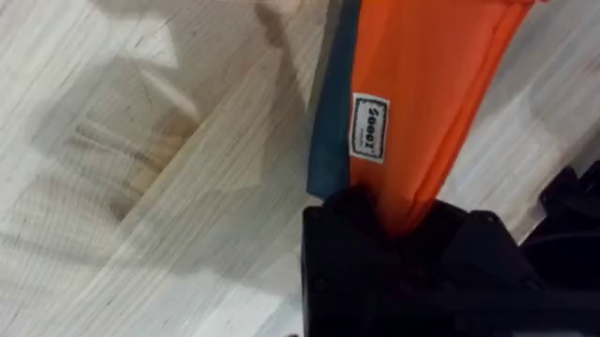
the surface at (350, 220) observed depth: 15.4 centimeters
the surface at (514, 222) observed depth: 36.1 centimeters
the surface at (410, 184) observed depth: 15.5 centimeters
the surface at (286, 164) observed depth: 22.1 centimeters
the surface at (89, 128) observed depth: 16.8 centimeters
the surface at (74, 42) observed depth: 15.3 centimeters
